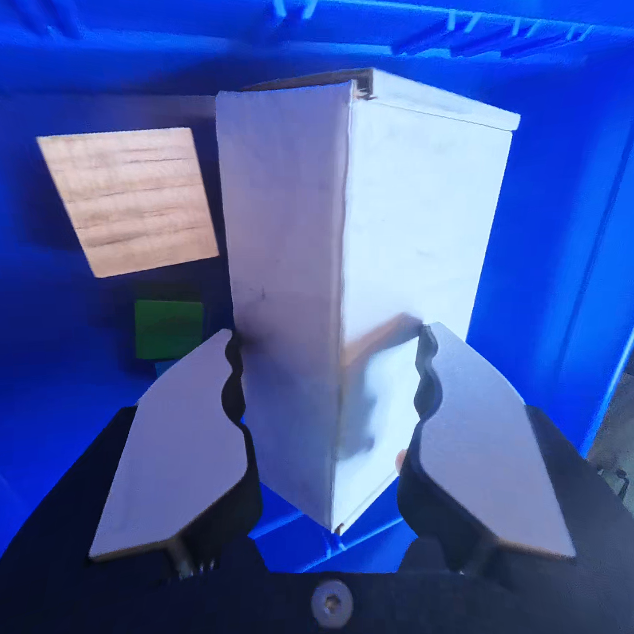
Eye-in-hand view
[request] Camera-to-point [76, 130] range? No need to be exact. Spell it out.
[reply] fourteen centimetres
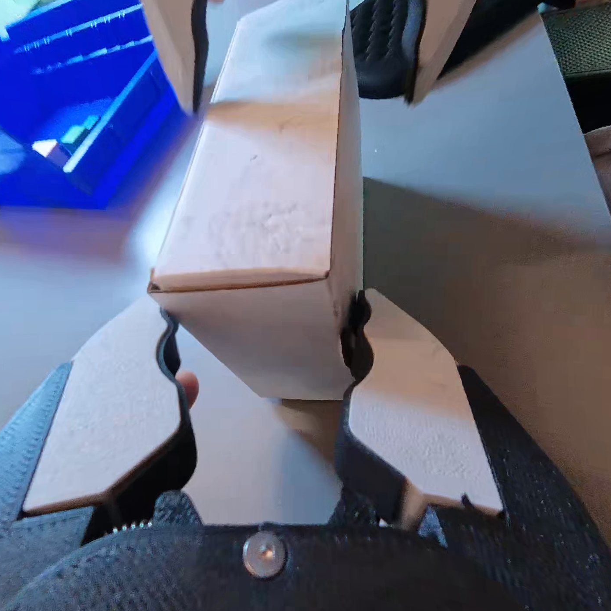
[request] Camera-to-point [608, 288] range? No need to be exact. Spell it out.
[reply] seventeen centimetres
